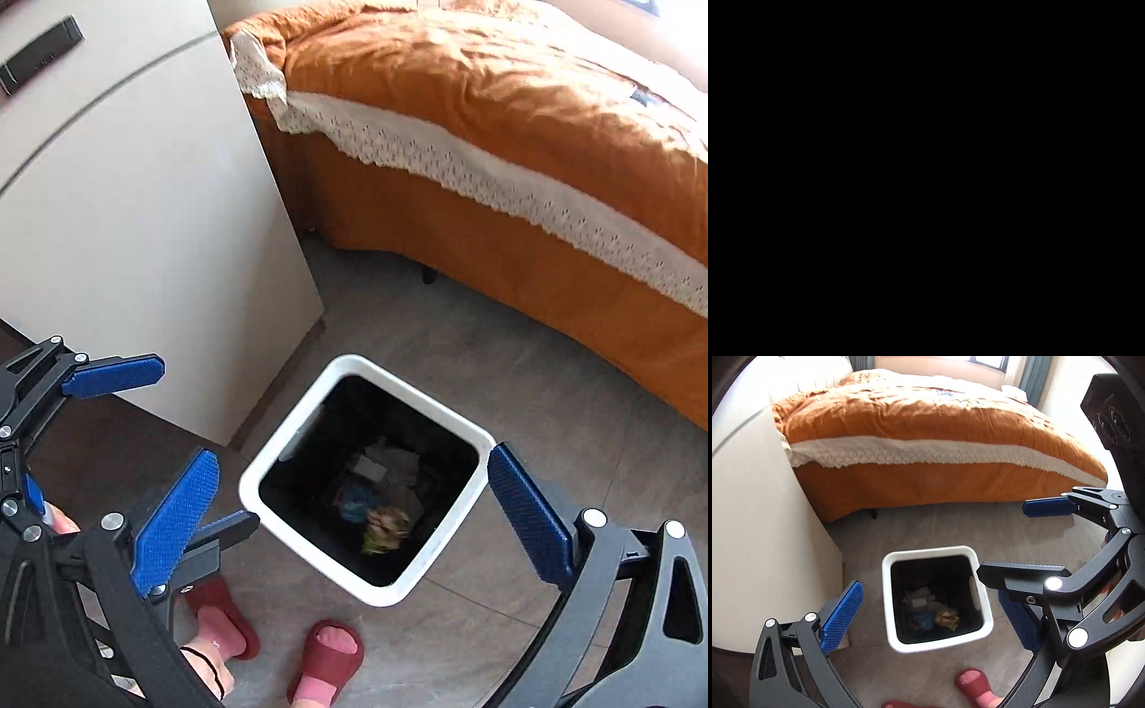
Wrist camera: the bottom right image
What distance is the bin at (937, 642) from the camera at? 26.1 cm
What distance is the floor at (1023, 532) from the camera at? 80.1 cm
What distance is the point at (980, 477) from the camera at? 56.8 cm
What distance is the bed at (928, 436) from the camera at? 39.9 cm
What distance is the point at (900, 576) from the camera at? 43.4 cm
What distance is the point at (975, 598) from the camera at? 34.7 cm
